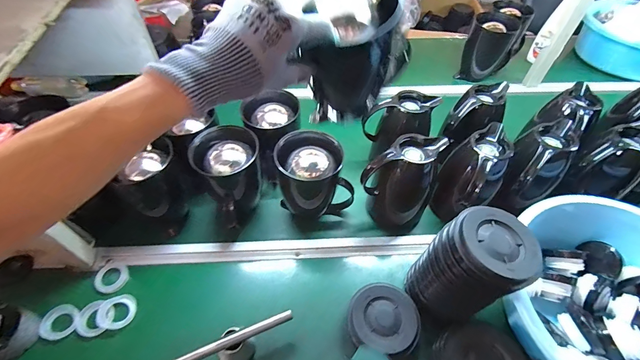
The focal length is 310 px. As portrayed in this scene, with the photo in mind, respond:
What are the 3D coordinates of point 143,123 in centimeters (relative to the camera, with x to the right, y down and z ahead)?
(-14.5, -4.7, 25.2)

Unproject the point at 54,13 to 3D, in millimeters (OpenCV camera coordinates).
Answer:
(-565, -354, 647)

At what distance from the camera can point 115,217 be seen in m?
0.601

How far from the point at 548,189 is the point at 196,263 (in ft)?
2.448

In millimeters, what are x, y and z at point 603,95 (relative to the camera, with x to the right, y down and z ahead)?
(760, -227, 843)

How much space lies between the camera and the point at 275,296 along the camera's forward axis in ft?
1.988

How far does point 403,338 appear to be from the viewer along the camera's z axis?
1.689ft

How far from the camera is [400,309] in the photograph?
0.547 metres

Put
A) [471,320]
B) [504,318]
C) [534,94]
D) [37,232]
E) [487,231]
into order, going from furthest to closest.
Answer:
[534,94] → [504,318] → [471,320] → [487,231] → [37,232]

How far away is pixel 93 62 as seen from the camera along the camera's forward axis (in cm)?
101.3

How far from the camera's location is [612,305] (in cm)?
56.9

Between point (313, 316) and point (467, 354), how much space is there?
0.847 ft

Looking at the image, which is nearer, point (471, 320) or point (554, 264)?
point (471, 320)

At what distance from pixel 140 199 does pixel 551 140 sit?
32.36 inches

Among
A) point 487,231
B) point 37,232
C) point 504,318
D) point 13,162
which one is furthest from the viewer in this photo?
point 504,318

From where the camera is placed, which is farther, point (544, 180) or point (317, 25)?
point (544, 180)

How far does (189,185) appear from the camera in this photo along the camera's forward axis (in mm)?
657

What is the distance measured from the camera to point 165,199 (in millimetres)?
640

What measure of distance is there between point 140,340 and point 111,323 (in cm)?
6.2

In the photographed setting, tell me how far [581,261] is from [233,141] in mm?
721

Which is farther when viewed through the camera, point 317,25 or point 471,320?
point 471,320

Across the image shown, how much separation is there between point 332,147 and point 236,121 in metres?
0.249

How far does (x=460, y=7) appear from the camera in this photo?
1.769 m
